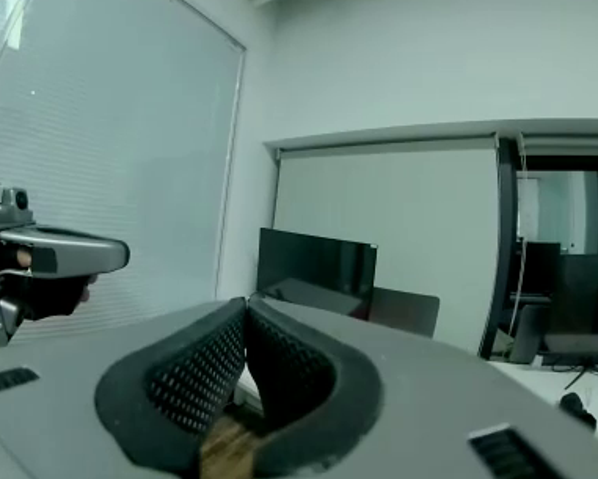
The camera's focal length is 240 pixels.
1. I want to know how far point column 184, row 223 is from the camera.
113.5 centimeters.
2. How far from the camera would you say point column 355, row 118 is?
Roughly 125.7 centimeters from the viewpoint.
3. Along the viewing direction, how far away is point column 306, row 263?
It's about 121.5 centimeters away.
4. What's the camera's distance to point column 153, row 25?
Maybe 69.9 centimeters.
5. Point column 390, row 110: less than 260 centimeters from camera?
Yes
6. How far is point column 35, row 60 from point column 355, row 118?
The distance is about 157.0 centimeters.
